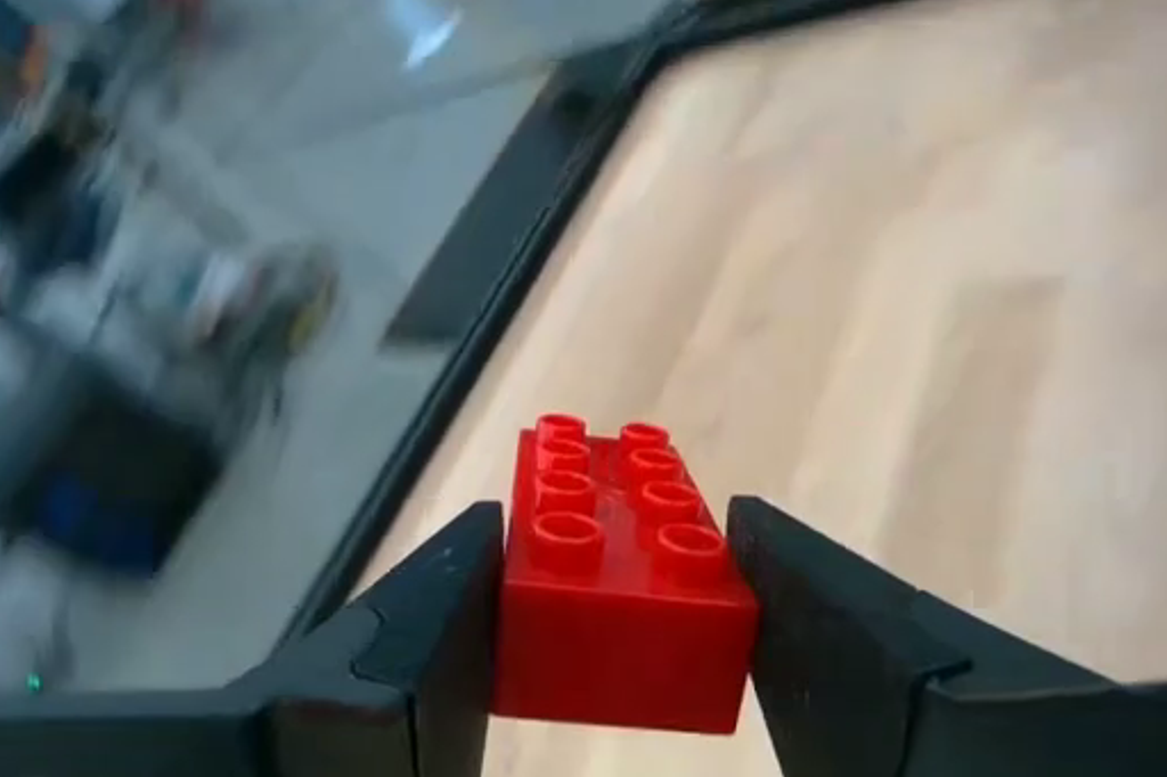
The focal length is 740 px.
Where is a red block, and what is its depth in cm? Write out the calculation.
Location: (627, 604)
Edge pixels: (506, 563), (744, 585)
Span in pixels = sqrt((744 - 506)^2 + (585 - 563)^2) = 239 px
Actual span: about 3.0 cm
Depth = focal length * actual span / span in pixels = 740 * 3.0 / 239 = 9.3 cm
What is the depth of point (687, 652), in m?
0.089
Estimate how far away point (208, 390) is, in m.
2.814
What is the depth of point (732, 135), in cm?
57.4
